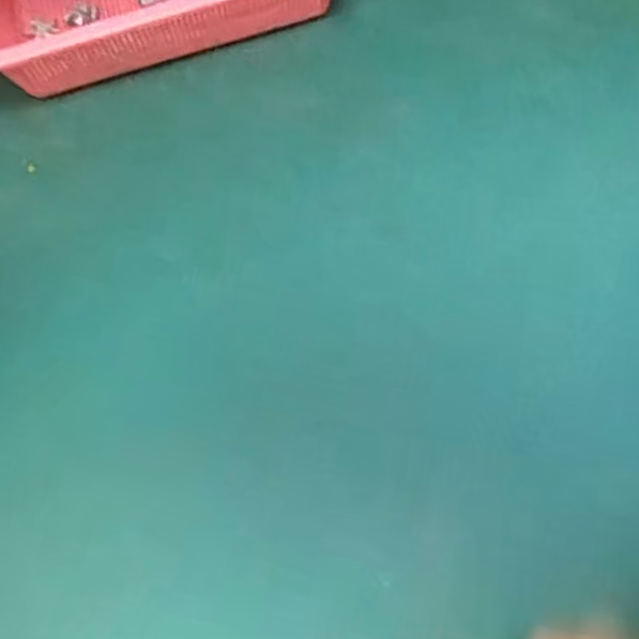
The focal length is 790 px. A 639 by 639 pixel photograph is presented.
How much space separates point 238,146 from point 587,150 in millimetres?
252

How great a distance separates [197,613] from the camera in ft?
1.521

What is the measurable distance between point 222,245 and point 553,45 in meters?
0.296

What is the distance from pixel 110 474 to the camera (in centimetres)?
49.3

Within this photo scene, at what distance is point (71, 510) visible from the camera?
0.487 m

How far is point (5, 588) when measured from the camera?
0.470 meters

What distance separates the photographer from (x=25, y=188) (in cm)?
57.8

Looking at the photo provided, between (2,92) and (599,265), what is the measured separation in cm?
46.6

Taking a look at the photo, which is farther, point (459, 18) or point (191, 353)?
point (459, 18)

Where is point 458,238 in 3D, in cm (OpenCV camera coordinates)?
(9.5, -5.6, 53.2)

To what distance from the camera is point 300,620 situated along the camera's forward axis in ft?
1.513

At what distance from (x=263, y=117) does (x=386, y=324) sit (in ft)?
0.621

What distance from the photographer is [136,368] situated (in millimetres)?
514

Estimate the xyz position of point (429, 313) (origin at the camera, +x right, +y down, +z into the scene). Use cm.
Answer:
(7.3, -0.5, 52.1)

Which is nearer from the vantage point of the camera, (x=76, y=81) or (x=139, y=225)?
(x=139, y=225)

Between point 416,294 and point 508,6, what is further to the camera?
point 508,6

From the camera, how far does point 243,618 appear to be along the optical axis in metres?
0.462

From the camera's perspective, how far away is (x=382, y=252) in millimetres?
533

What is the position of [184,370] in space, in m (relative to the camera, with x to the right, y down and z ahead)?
(-0.087, 0.032, 0.513)

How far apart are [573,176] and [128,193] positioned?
1.039 feet

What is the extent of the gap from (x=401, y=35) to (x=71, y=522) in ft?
1.401
